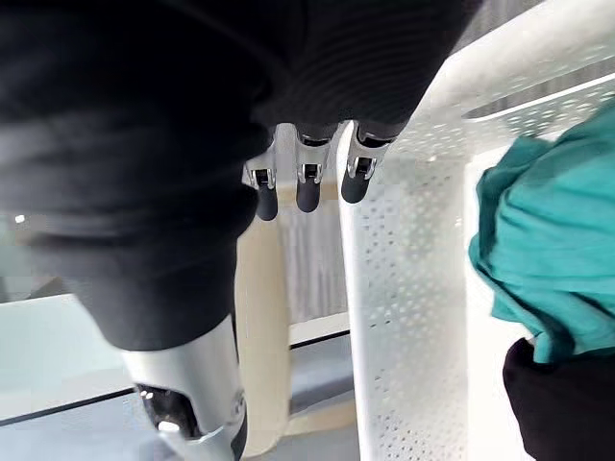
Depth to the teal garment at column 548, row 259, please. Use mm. 209 mm
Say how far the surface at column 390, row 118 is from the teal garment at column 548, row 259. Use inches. 8.1 in
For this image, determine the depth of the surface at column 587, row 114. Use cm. 18.3 cm
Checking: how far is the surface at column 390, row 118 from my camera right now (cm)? 8.2 cm
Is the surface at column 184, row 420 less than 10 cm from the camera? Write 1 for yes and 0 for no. 1
